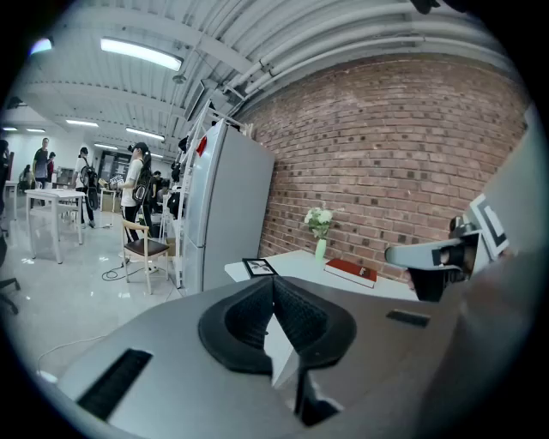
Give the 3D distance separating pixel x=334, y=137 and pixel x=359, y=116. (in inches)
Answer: 9.6 in
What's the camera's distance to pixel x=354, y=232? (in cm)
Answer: 68.4 cm
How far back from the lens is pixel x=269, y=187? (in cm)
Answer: 118.5 cm
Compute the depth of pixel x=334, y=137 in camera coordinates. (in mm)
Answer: 790 mm
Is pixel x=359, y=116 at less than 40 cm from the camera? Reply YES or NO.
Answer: NO
